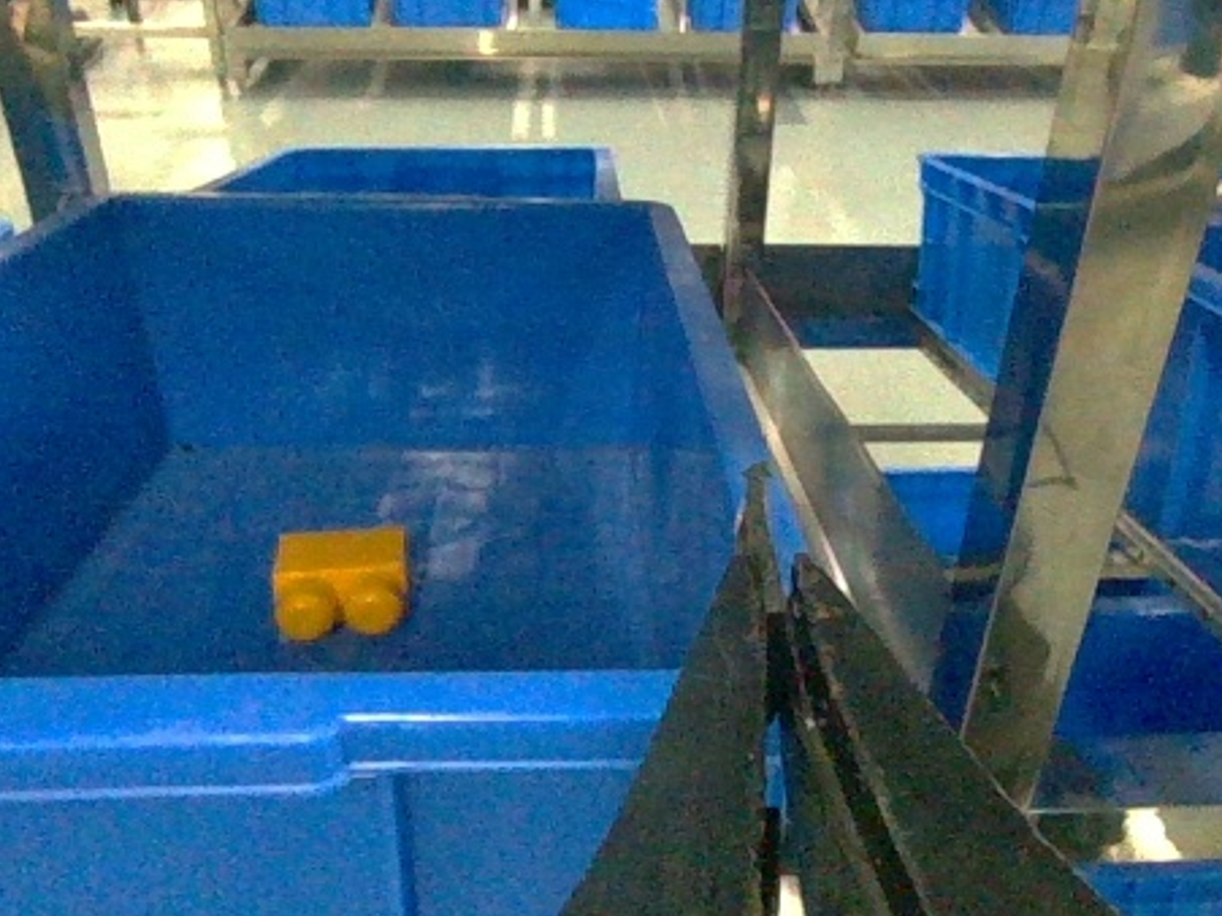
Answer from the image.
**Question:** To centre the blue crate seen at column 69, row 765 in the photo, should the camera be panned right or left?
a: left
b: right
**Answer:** a

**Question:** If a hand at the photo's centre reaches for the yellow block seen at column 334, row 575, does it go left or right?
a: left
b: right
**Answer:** a

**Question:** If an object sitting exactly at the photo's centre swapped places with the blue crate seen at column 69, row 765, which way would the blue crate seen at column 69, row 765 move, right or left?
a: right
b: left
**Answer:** a

